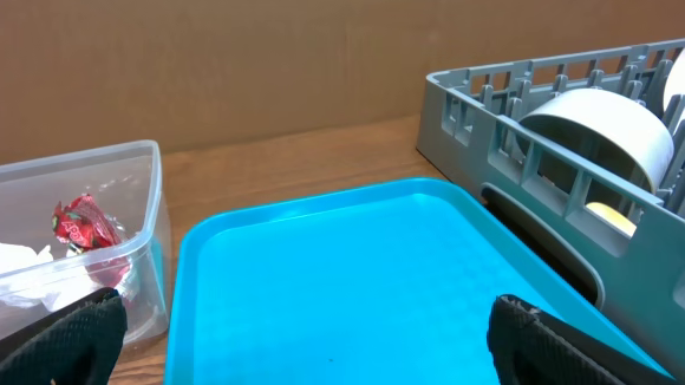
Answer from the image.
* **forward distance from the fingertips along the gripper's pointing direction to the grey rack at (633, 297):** 123 millimeters
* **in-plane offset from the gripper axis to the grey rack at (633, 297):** right by 220 millimeters; down by 115 millimeters
